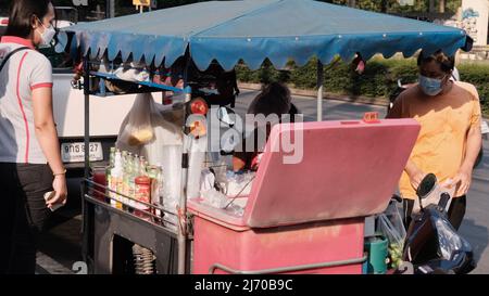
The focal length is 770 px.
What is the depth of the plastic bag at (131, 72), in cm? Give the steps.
Opposite edges: (113, 73), (149, 73)
True size ≈ 22.0 cm
Apparent size = 149 - 113 = 36 px
Distance = focal length × true size / apparent size = 770 × 22.0 / 36 = 470.6 cm
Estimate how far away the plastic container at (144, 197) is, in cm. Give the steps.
Opposite edges: (143, 175), (143, 217)
True size ≈ 25.7 cm
Apparent size = 217 - 175 = 42 px
Distance = focal length × true size / apparent size = 770 × 25.7 / 42 = 471.2 cm
